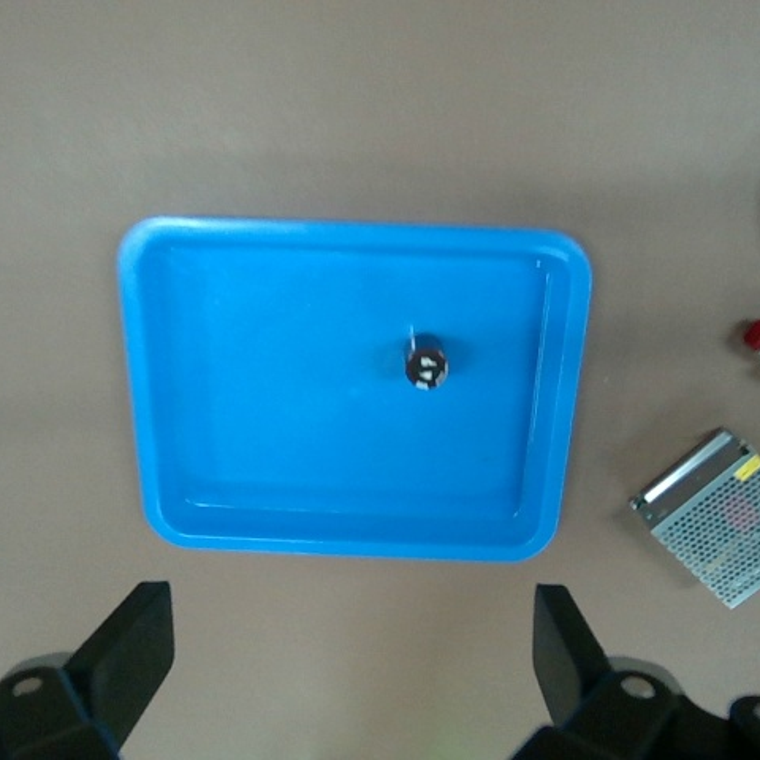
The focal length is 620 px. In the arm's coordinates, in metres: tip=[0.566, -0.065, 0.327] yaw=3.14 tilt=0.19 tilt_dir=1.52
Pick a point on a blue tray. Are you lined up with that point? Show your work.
Blue tray: at (288, 436)
Where the gripper would land: (380, 355)
Gap right in the picture ≈ -0.075 m
Gap up in the picture ≈ -0.066 m
Picture right, in the arm's axes = (cos(yaw), sin(yaw)) = (cos(3.14), sin(3.14)) = (-1.000, 0.002)
Picture up, in the arm's axes = (-sin(yaw), cos(yaw)) = (-0.002, -1.000)
Move = gap right * picture right + gap up * picture up = -0.075 * (-1.000, 0.002) + (-0.066) * (-0.002, -1.000) = (0.075, 0.066) m
Goal = tip + move = (0.566, -0.065) + (0.075, 0.066) = (0.641, 0.001) m
Length of the move = sqrt(0.075^2 + 0.066^2) = 0.100 m
Lined up (within 0.02 m)? 0.100 >= 0.02, so no
